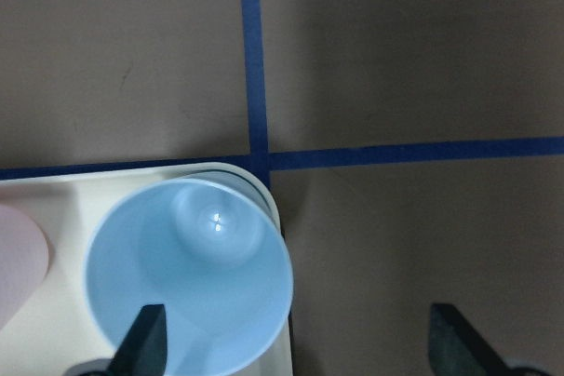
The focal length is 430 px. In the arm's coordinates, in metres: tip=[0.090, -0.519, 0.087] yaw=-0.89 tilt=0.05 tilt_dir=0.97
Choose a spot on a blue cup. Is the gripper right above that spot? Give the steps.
Blue cup: at (193, 244)
Going straight down, the gripper lands at: (293, 249)
Gap right in the picture ≈ -0.057 m
Gap up in the picture ≈ 0.005 m
Picture right, in the arm's axes = (cos(yaw), sin(yaw)) = (cos(-0.89), sin(-0.89)) = (0.629, -0.777)
Picture up, in the arm's axes = (-sin(yaw), cos(yaw)) = (0.777, 0.629)
Move = gap right × picture right + gap up × picture up = -0.057 × (0.629, -0.777) + 0.005 × (0.777, 0.629) = (-0.032, 0.047) m
Goal = tip + move = (0.090, -0.519) + (-0.032, 0.047) = (0.058, -0.472) m
Length of the move = √((-0.032)² + 0.047²) = 0.057 m
Lined up (within 0.02 m)? 0.057 ≥ 0.02, so no
